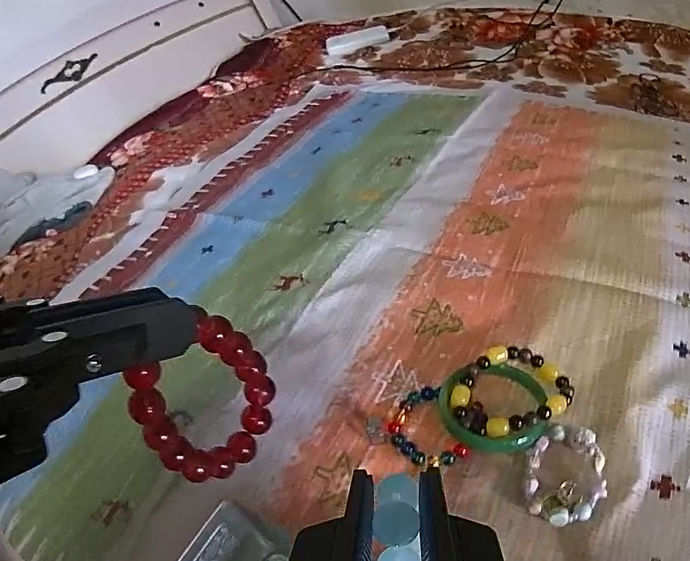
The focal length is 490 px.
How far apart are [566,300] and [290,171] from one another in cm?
39.7

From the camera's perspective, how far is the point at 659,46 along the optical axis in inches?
29.12

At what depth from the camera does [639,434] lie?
0.847 ft

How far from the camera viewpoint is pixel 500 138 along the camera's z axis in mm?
603

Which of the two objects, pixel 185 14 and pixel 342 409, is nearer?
pixel 342 409

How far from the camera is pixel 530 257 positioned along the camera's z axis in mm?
413

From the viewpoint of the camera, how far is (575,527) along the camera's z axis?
0.225 m

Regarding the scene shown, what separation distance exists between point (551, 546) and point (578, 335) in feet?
0.542

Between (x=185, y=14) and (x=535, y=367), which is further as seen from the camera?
(x=185, y=14)

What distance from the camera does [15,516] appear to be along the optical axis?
298mm

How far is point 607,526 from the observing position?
0.218 m

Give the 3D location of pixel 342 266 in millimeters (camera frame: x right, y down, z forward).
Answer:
(-3, -12, 448)

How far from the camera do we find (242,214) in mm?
570

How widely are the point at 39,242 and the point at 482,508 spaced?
0.706 m

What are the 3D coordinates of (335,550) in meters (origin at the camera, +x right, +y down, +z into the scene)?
(-0.003, 0.050, 0.082)

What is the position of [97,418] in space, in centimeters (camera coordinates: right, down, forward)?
(-21.0, 10.5, 36.2)

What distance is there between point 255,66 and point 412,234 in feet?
2.624

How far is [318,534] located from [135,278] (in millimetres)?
498

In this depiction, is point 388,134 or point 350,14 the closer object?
point 388,134

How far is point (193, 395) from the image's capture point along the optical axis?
359 millimetres

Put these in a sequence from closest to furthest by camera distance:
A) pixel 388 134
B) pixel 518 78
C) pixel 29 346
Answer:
pixel 29 346 → pixel 388 134 → pixel 518 78

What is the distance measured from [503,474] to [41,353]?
254mm

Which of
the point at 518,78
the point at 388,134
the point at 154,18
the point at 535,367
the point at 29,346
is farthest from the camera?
the point at 154,18
